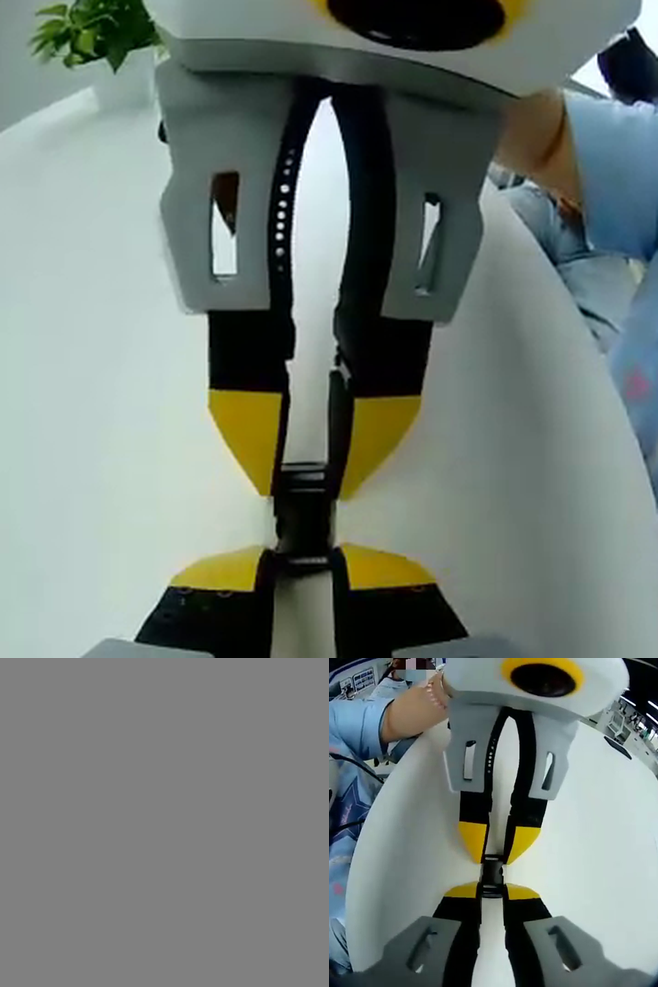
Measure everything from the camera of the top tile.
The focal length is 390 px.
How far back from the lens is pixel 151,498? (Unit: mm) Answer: about 123 millimetres
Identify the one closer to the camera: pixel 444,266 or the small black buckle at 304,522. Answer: pixel 444,266
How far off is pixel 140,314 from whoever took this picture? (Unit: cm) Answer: about 19.2 centimetres
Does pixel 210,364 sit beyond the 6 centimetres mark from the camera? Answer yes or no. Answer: yes
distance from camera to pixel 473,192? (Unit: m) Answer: about 0.088 metres
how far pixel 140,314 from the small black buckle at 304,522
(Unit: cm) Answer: about 13.9 centimetres
